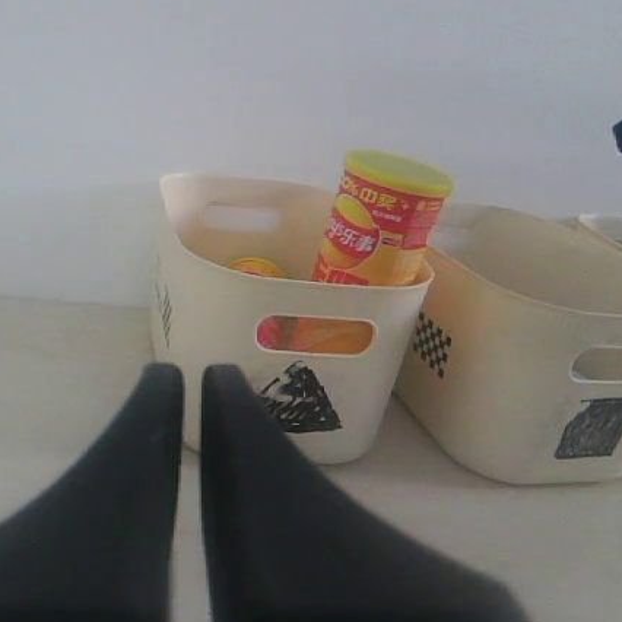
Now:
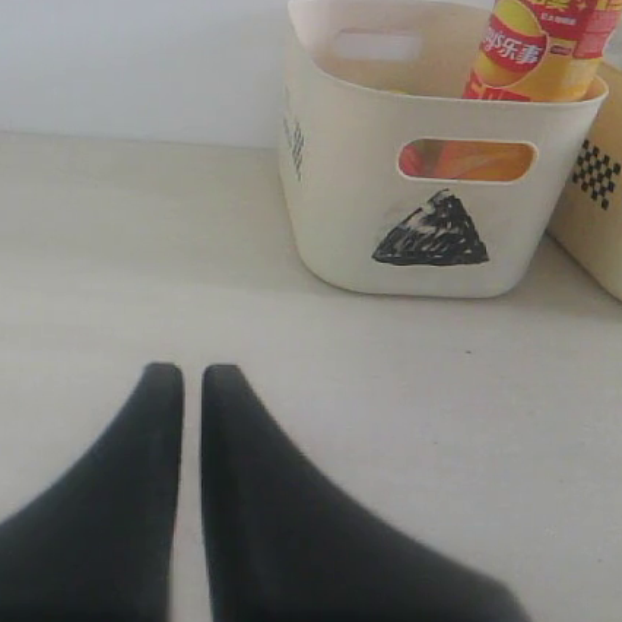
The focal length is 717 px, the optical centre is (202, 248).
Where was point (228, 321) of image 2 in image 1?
hidden
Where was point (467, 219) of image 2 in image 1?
[320, 389]
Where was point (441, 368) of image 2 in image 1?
hidden
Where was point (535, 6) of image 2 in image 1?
[367, 204]
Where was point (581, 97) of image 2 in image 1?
[411, 281]
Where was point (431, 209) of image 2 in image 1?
[287, 379]
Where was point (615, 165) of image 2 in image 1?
[446, 338]
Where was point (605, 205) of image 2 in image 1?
[441, 373]
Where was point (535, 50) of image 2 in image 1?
[369, 240]
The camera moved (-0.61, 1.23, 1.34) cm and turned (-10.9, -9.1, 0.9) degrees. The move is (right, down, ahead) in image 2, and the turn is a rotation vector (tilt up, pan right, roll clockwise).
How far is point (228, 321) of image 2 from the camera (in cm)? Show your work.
Match in image 1: hidden, so can't triangulate
Depth by eye ≈ 29.7 cm
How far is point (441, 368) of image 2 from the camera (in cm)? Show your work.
Match in image 1: hidden, so can't triangulate
Depth by eye ≈ 27.9 cm
